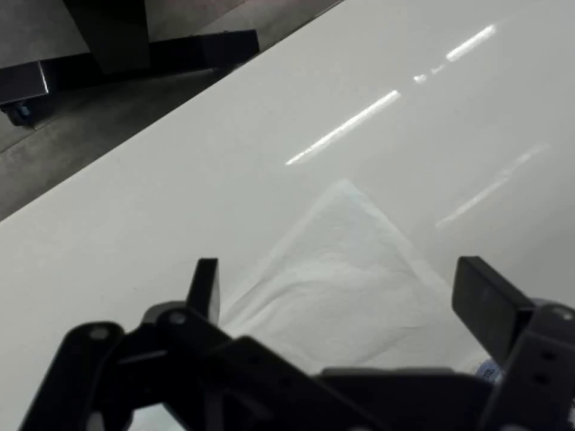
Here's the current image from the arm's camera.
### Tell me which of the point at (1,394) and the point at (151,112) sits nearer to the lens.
point at (1,394)

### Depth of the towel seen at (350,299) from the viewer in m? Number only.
0.350

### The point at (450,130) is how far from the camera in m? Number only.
0.365

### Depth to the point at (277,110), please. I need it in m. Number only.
0.331

